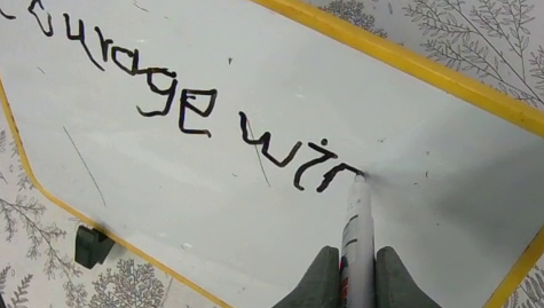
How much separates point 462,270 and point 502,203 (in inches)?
1.53

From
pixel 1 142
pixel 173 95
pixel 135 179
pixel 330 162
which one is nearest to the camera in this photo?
pixel 330 162

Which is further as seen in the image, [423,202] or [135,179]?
[135,179]

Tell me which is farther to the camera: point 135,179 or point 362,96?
point 135,179

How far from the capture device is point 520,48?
1.050ft

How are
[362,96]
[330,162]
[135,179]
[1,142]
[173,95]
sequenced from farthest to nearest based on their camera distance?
1. [1,142]
2. [135,179]
3. [173,95]
4. [330,162]
5. [362,96]

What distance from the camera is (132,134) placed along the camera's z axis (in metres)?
0.269

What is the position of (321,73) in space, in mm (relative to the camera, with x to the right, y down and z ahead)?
(18, -28, 178)

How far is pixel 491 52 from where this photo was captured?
0.325 m

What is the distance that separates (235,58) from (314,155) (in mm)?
48

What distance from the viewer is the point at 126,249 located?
37.6 centimetres

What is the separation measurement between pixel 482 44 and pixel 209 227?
21.9 centimetres

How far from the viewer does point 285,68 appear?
0.187 metres

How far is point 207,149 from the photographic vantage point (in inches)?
9.42

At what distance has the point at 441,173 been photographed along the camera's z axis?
168 millimetres

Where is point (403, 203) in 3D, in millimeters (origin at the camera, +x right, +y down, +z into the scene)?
(50, 19, 184)

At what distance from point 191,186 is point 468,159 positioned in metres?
0.150

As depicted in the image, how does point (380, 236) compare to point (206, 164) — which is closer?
point (380, 236)

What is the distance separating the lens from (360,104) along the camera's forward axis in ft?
0.572

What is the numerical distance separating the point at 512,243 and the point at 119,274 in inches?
11.47

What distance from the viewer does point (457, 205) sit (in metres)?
0.170

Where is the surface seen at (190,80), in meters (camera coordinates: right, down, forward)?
(-0.033, -0.030, 0.221)

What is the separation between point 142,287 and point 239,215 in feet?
0.495
